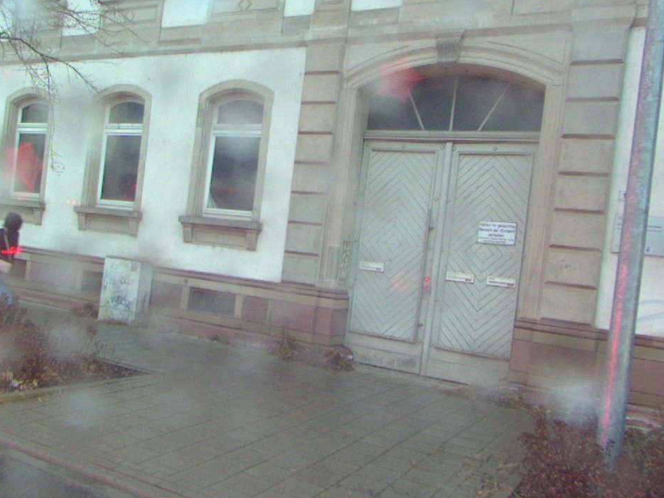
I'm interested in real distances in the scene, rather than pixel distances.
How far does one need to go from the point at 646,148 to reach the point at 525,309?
7.25ft

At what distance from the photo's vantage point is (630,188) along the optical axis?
8.44m

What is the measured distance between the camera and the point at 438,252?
9.75 meters

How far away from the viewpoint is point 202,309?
11049mm

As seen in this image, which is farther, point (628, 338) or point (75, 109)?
point (75, 109)

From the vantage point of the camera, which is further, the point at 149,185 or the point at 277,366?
the point at 149,185

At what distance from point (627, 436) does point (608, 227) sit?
12.1ft

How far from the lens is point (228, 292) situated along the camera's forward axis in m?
10.6

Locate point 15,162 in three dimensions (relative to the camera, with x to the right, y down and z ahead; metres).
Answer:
(-6.32, -1.65, 13.27)

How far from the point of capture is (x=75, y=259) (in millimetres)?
12090

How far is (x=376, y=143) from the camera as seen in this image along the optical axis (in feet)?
33.7

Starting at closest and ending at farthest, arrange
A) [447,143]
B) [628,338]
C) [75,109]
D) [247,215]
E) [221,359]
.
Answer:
[628,338]
[221,359]
[447,143]
[247,215]
[75,109]

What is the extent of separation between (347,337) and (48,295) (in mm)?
5817

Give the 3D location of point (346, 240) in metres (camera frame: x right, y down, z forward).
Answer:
(0.18, -0.11, 10.12)

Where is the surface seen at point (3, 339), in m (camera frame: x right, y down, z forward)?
(-3.75, 0.99, 7.54)

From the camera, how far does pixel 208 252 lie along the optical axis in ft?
35.8

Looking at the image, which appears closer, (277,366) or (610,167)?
(610,167)

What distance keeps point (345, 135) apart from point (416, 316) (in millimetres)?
2653

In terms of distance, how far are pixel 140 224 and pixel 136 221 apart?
8 centimetres

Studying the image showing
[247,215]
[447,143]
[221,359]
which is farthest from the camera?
[247,215]

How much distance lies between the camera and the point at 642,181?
8379 mm

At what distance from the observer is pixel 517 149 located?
373 inches

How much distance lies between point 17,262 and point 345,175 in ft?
17.3
